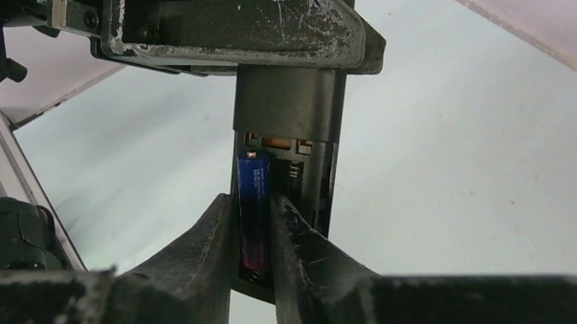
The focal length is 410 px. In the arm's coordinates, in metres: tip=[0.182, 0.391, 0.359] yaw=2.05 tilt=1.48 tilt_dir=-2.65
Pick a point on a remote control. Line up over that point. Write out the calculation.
Remote control: pixel (294, 110)
Where the gripper would land: (251, 201)
Offset right in the picture ≈ 0.017 m
Offset up in the picture ≈ 0.017 m
Picture right, in the arm's axes = (cos(yaw), sin(yaw)) = (cos(2.05), sin(2.05)) = (-0.461, 0.887)
Picture up, in the arm's axes = (-sin(yaw), cos(yaw)) = (-0.887, -0.461)
Move = offset right * picture right + offset up * picture up = 0.017 * (-0.461, 0.887) + 0.017 * (-0.887, -0.461) = (-0.023, 0.007) m
Target = tip + move = (0.182, 0.391) + (-0.023, 0.007) = (0.159, 0.398) m
Distance to move = sqrt((-0.023)^2 + 0.007^2) = 0.024 m
Lined up already (within 0.02 m)? 0.024 >= 0.02, so no
